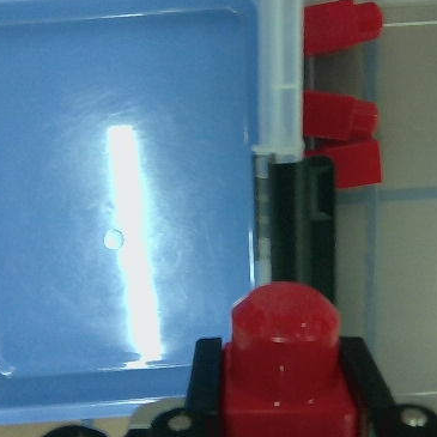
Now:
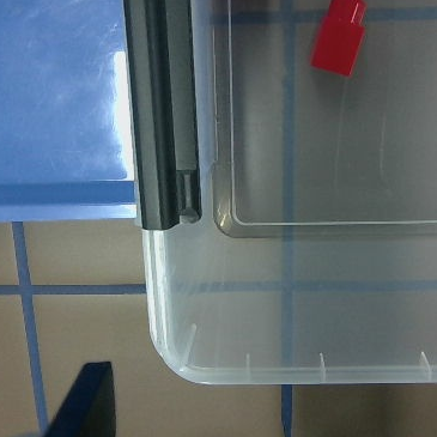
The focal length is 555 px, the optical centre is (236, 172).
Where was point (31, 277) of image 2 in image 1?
out of view
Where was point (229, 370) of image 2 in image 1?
out of view
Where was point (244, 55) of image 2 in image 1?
hidden
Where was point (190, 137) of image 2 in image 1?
hidden
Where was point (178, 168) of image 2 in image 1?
hidden
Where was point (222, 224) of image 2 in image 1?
hidden
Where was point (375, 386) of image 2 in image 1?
out of view
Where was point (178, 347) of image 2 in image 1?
out of view
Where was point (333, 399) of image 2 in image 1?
out of view
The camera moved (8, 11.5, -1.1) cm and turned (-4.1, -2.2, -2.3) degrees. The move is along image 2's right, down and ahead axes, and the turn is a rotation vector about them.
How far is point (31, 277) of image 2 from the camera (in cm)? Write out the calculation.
Same point in image 1: out of view, so can't triangulate
Estimated depth ≈ 50.1 cm
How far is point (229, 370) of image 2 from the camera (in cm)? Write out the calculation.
Same point in image 1: out of view, so can't triangulate
Estimated depth ≈ 32.3 cm
